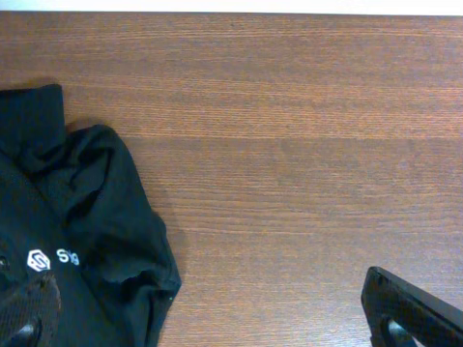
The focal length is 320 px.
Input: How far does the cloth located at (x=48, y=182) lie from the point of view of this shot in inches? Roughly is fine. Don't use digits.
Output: eleven inches
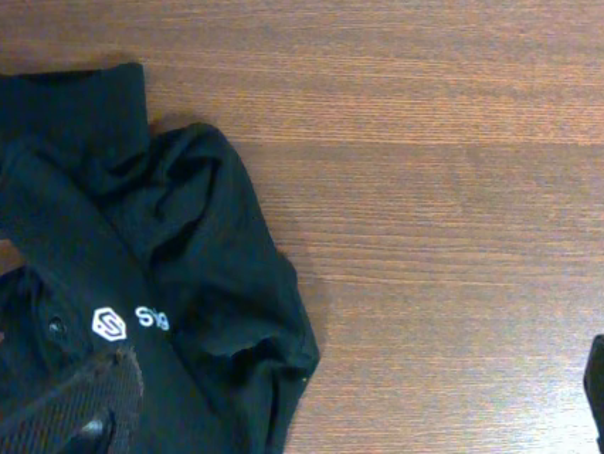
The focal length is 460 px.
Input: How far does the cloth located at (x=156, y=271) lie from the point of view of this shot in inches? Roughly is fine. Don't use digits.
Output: eleven inches
